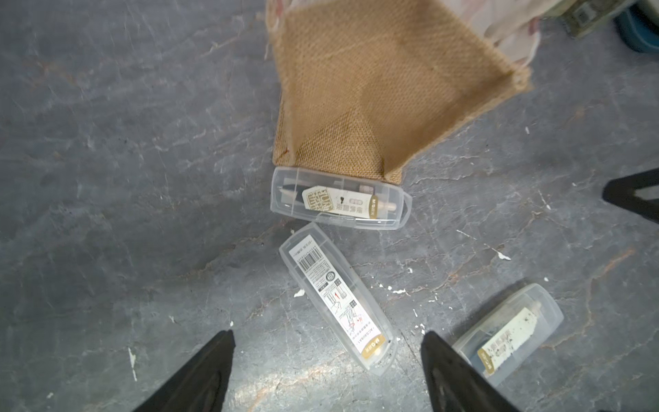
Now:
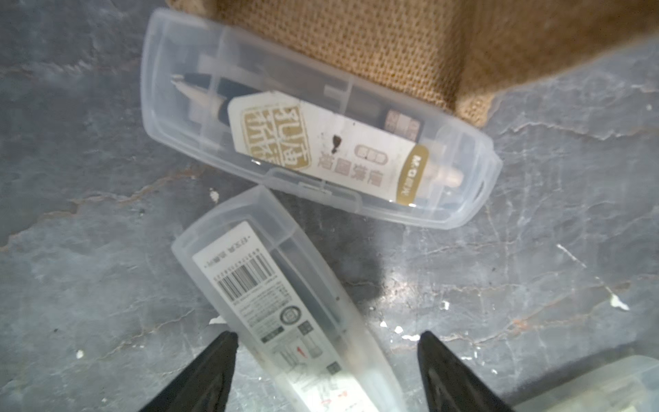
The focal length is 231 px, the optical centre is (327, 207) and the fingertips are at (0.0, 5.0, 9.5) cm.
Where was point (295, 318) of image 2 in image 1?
[332, 277]
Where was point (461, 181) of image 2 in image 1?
[395, 207]
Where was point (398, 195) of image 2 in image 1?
[370, 215]
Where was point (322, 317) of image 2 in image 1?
[344, 276]
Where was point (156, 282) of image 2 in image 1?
[268, 277]
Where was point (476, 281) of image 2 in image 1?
[421, 254]
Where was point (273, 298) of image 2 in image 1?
[322, 268]
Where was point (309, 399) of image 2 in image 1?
[343, 323]
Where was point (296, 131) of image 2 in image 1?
[326, 198]
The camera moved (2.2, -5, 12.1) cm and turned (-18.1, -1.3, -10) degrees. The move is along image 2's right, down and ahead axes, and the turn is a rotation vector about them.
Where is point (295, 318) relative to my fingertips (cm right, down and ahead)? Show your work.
Same point in image 1: (332, 277)
Lens distortion: small
With the camera's turn undone = (332, 277) rotated by (18.1, 1.3, 10) degrees = (331, 203)
Disparity in y = 203 - 318 = -115 px
Pixels from centre = 203 - 207 = -4 px
Depth = (focal length · move down - pixels from centre · move ahead) / disparity = (231 · (-5) - (-4) · 12.1) / (-115) = (-1155 - (-48.4)) / (-115) = -1106.6 / (-115) = 9.6 cm
Right of the camera ≈ -1.3 cm
Down from the camera ≈ 4.3 cm
Offset = (right, down, depth) - fingertips = (-1.3, 4.3, 9.6) - (0.0, 5.0, 9.5) = (-1.3, -0.7, 0.1) cm
Would the fingertips close on that exact spot? yes
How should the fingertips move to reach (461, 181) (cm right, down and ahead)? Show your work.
Same point in image 1: (395, 207)
Lens distortion: small
With the camera's turn undone = (395, 207) rotated by (18.1, 1.3, 10) degrees = (409, 145)
Disparity in x = 409 - 461 = -52 px
Pixels from centre = 409 - 327 = 82 px
Depth = (focal length · move right - pixels from centre · move ahead) / disparity = (231 · 2.2 - 82 · 12.1) / (-52) = (508.2 - 992.2) / (-52) = -484 / (-52) = 9.3 cm
Right of the camera = (x - centre x) · depth / focal length = (461 - 327) · 9.3 / 231 = 5.4 cm
Down from the camera = (y - centre y) · depth / focal length = (181 - 207) · 9.3 / 231 = -1.0 cm
Offset = (right, down, depth) - fingertips = (5.4, -1.0, 9.3) - (0.0, 5.0, 9.5) = (5.4, -6.0, -0.2) cm
Would the fingertips close on that exact spot? no
